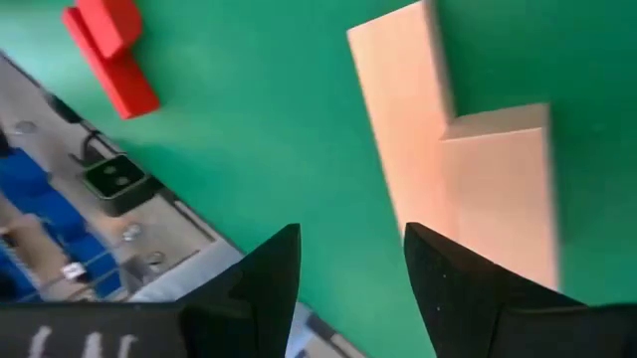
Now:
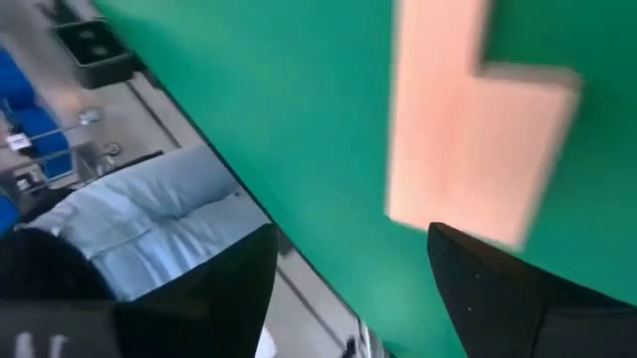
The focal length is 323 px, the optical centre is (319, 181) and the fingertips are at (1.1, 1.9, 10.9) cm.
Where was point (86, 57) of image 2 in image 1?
[110, 190]
